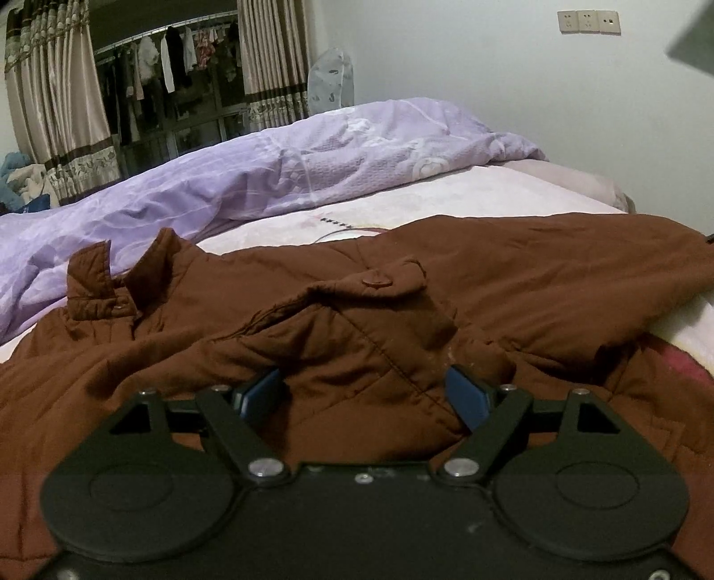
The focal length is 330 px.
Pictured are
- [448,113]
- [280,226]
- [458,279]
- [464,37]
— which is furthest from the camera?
[464,37]

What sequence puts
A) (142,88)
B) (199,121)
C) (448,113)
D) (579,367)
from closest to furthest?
(579,367) → (448,113) → (142,88) → (199,121)

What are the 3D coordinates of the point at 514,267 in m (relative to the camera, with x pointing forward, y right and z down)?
(0.220, 0.104, -0.017)

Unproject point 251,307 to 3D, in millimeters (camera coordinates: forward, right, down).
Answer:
(215, -77, 11)

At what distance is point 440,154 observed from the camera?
0.52 metres

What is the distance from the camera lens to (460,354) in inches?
6.01

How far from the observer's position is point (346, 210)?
0.42 meters

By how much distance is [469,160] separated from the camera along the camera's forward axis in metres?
0.54

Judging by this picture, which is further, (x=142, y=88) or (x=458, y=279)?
(x=142, y=88)

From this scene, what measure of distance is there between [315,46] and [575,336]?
9.187 feet

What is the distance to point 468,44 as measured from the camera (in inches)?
44.65

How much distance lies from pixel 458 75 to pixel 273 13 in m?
1.61

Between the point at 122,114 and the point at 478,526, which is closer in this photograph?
the point at 478,526

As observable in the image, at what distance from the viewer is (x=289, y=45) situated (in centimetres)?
196.2

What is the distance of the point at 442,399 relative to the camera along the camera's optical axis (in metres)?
0.14

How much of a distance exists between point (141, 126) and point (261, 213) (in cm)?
304.6

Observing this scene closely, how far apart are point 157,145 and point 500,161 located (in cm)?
316.9

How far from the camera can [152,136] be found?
2.43 meters

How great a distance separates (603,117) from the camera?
0.80 metres

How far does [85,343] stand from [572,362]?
321 mm

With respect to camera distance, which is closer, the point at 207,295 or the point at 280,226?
the point at 207,295

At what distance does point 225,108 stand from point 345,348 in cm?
336.2

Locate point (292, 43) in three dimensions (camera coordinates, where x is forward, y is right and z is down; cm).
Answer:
(196.1, -56.0, -185.2)
